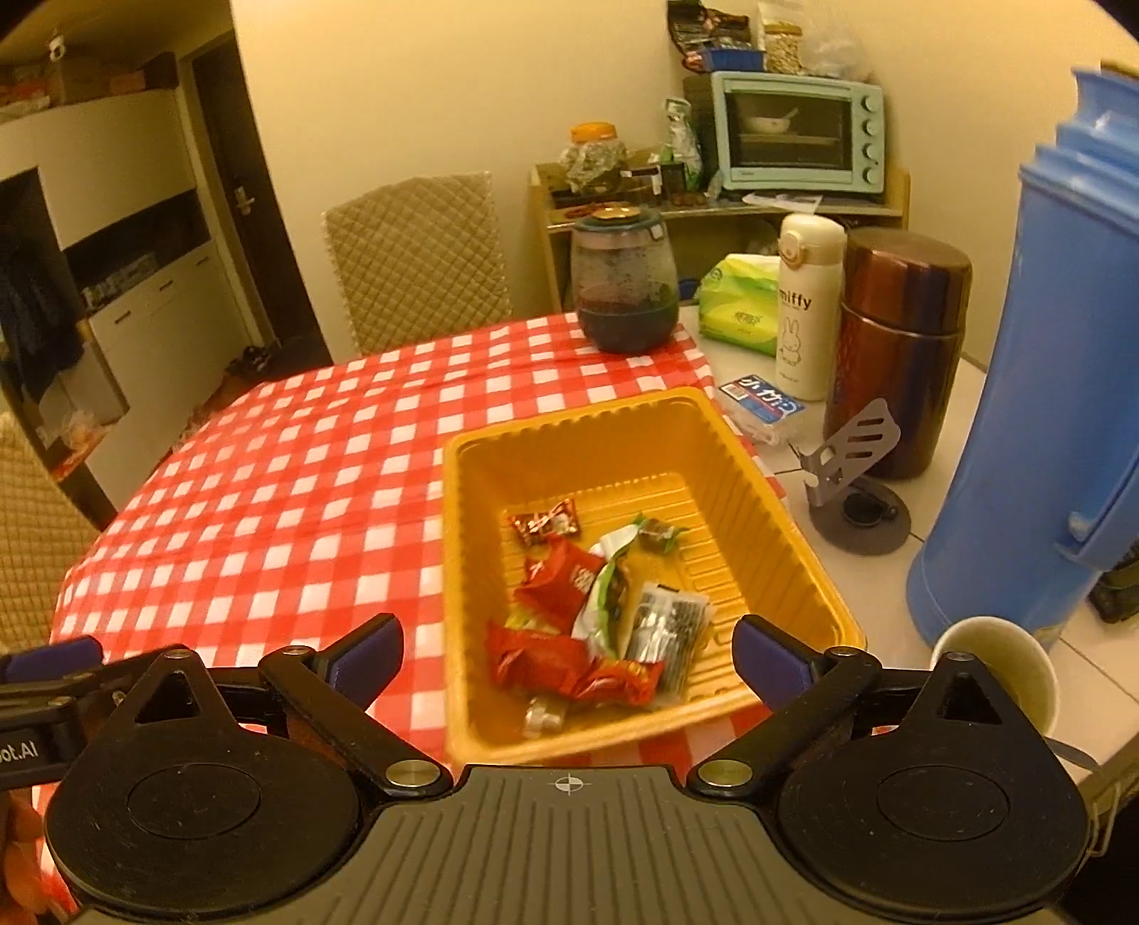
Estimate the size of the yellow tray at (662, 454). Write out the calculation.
True span ~ 21.2 cm
Edges: (444, 609), (798, 532)
Apparent span = sqrt((798 - 444)**2 + (609 - 532)**2) = 362 px
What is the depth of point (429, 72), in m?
1.041
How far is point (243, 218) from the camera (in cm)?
250.4
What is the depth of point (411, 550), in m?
0.425
